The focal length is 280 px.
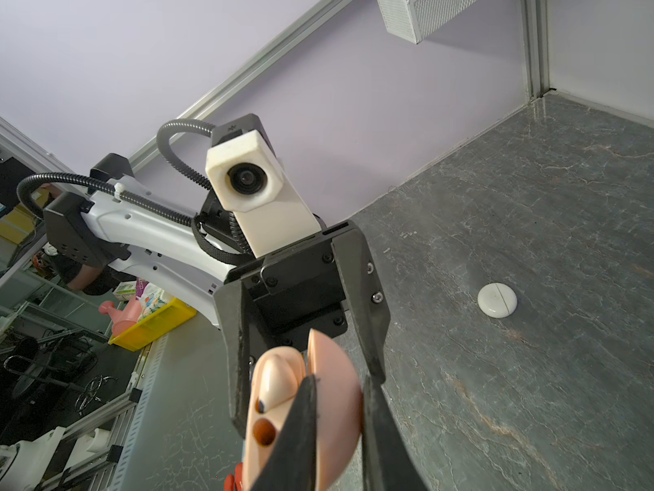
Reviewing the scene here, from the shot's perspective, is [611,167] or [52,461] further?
[52,461]

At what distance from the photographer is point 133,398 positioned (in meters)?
0.75

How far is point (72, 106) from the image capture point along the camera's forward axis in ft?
1.82

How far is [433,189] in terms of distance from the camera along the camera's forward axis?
620 millimetres

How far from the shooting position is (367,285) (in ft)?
0.50

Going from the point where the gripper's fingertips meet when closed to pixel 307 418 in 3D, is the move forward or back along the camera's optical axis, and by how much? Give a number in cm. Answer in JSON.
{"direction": "back", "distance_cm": 2.3}

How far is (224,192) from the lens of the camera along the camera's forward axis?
0.487 ft

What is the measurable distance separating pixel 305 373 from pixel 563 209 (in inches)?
20.39

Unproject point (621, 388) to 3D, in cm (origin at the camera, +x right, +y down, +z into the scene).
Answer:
(31.8, 14.5, 29.0)

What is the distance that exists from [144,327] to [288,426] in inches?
37.49

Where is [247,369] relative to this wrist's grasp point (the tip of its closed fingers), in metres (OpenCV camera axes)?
(-0.041, 0.008, 0.041)

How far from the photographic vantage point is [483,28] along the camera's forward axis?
563mm

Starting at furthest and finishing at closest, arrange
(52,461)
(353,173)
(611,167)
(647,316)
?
(52,461), (353,173), (611,167), (647,316)

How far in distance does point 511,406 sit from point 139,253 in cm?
51.0

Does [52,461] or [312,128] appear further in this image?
[52,461]

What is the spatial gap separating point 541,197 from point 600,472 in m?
0.37

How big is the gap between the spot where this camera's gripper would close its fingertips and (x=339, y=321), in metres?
0.10

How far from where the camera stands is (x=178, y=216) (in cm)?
32.8

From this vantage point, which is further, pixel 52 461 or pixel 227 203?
pixel 52 461

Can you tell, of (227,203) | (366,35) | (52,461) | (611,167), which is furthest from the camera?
(52,461)

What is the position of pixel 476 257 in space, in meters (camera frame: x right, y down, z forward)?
(0.260, 0.018, 0.469)

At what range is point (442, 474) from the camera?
333mm

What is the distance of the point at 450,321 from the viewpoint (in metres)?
0.43

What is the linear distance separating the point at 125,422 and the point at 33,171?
1.978 feet

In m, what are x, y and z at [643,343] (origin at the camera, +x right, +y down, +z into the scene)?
(0.355, 0.103, 0.299)

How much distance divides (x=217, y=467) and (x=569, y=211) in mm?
722

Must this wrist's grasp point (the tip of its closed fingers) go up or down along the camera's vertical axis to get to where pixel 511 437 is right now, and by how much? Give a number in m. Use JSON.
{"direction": "down", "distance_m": 0.160}
